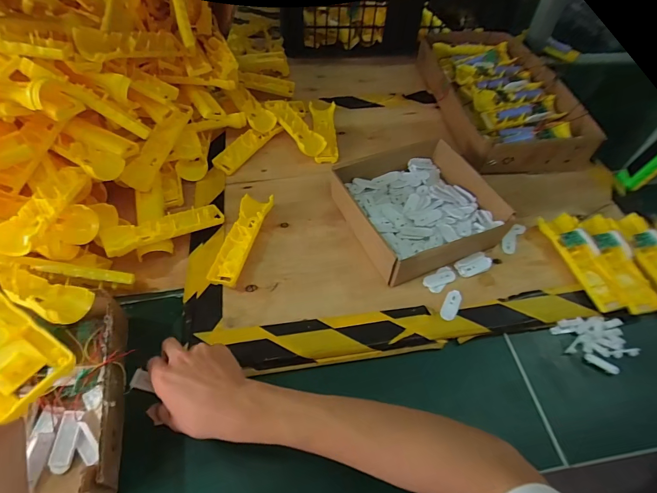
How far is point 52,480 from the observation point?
1.197 feet

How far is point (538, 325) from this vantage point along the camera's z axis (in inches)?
19.44

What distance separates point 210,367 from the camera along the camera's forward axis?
0.364 m

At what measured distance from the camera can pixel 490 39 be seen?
0.845 m

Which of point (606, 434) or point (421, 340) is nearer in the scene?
point (421, 340)

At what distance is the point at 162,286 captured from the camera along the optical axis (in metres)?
0.506

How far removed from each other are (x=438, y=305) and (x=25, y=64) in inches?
24.49

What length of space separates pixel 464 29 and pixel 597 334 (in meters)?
0.778

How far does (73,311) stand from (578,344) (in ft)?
2.118

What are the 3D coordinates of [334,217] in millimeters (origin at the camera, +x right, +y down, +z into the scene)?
(10, -48, 588)

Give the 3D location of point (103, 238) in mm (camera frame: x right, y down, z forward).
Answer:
(-312, -11, 497)

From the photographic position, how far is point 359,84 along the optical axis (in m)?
0.820

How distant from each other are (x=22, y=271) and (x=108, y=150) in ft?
0.658

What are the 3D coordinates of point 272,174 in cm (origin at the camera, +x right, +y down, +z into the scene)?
(-9.9, -12.8, 63.6)

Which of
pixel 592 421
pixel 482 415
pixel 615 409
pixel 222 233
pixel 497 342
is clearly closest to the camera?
pixel 482 415

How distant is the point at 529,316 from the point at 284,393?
35.9 centimetres

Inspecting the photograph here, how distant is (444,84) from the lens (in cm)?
71.9

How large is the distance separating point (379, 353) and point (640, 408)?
1.014 m

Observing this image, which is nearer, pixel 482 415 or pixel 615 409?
pixel 482 415

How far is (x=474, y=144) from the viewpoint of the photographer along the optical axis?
2.022ft

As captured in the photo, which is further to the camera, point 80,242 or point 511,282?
point 511,282

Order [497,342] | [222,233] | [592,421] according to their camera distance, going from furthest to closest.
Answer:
[592,421] → [222,233] → [497,342]

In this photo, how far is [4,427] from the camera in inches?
8.25
